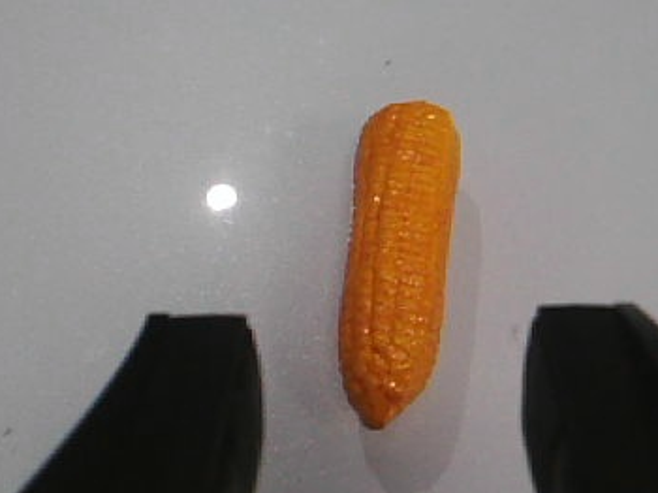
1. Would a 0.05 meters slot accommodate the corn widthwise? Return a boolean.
true
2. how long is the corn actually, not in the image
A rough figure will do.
Best guess, 0.13 meters.
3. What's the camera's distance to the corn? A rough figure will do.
It's roughly 0.37 meters from the lens.
